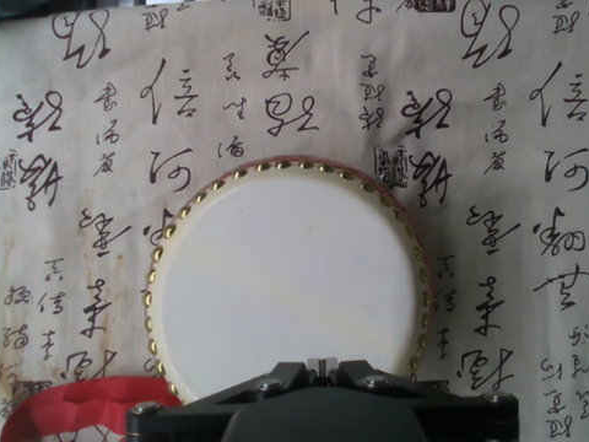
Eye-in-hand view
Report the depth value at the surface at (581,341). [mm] about 403 millimeters
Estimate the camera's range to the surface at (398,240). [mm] about 307 millimeters
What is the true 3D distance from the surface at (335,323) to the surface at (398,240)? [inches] about 2.3 inches
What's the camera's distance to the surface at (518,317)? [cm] about 40.7 centimeters
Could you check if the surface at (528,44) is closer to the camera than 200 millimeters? no
